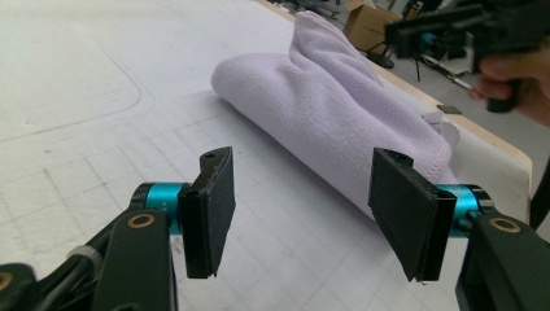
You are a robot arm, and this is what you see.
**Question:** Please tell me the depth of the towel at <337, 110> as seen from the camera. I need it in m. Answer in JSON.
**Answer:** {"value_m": 0.198}

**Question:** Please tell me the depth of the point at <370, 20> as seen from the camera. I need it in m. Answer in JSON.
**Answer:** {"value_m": 2.471}

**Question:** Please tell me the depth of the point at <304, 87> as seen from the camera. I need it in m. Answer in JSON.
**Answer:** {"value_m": 0.210}

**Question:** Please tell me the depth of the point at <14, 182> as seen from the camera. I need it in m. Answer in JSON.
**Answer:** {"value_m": 0.143}

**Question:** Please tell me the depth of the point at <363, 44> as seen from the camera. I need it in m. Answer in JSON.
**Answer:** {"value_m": 2.609}

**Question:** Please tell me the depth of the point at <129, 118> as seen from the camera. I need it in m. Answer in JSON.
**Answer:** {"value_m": 0.201}

